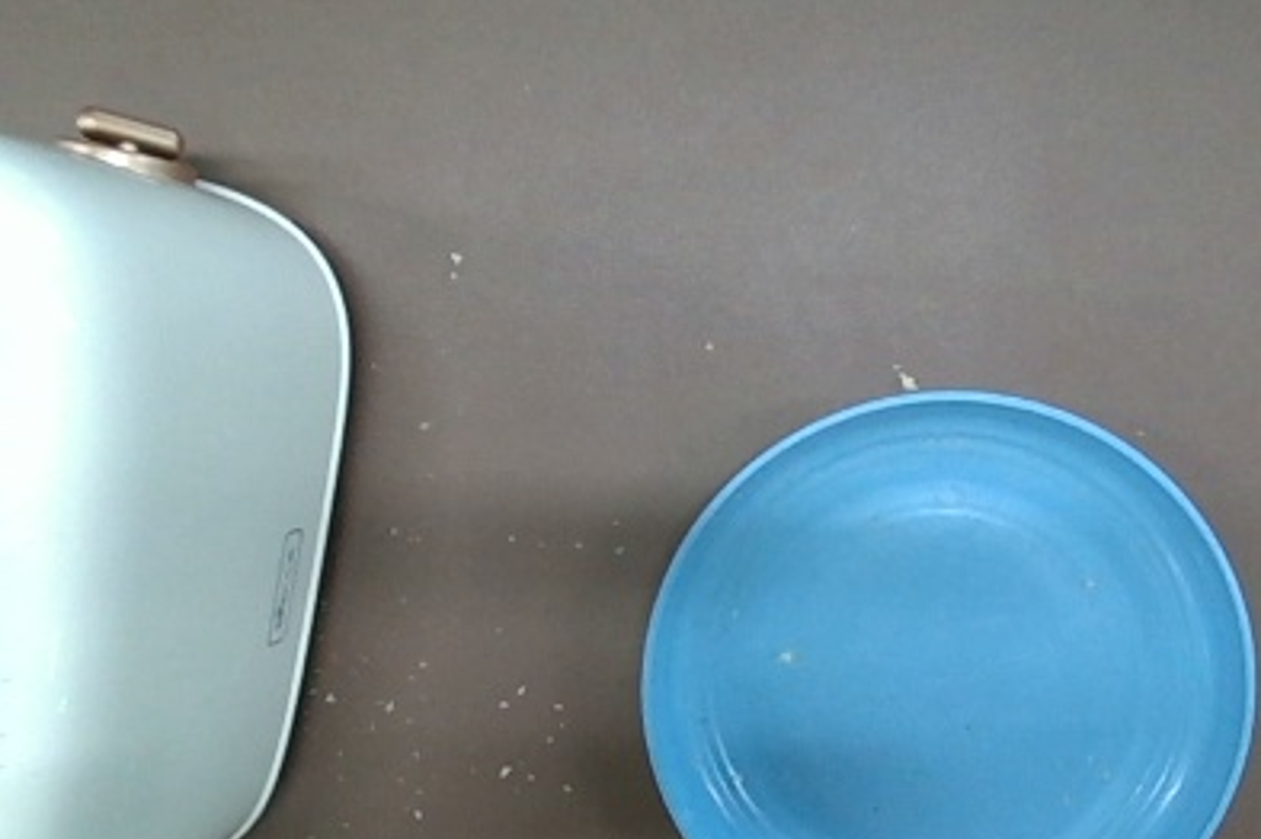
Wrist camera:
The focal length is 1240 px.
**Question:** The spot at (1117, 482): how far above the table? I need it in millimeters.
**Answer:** 17 mm

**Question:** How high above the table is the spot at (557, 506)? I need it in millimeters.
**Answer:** 0 mm

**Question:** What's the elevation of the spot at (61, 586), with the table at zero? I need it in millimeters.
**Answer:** 157 mm

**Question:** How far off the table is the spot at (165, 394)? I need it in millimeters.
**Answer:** 126 mm

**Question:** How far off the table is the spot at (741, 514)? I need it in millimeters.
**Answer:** 18 mm

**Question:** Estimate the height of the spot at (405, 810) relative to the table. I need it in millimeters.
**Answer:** 0 mm

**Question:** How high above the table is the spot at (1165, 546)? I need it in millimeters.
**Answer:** 17 mm

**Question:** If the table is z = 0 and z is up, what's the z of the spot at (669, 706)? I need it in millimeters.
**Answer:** 19 mm

